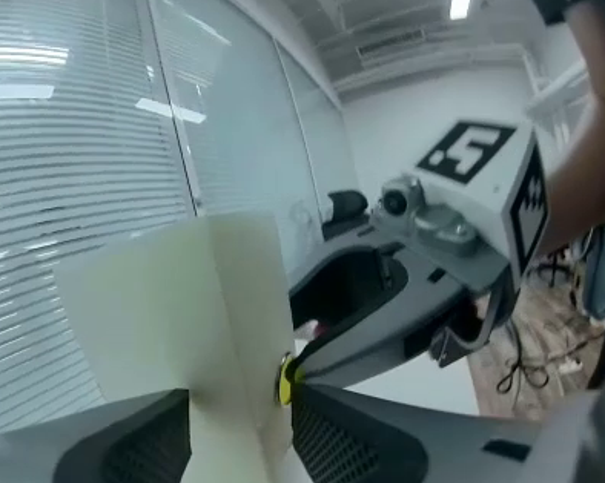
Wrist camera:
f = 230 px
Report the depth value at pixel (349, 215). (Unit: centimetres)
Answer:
155.2 centimetres or so.
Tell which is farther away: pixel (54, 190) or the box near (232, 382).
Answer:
Pixel (54, 190) lies farther out.
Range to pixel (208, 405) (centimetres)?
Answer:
It's 7.4 centimetres away.
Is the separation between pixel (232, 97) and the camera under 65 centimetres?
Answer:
Nope.
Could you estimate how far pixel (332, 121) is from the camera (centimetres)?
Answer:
259.1 centimetres or so.
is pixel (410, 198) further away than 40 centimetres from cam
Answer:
Nope.
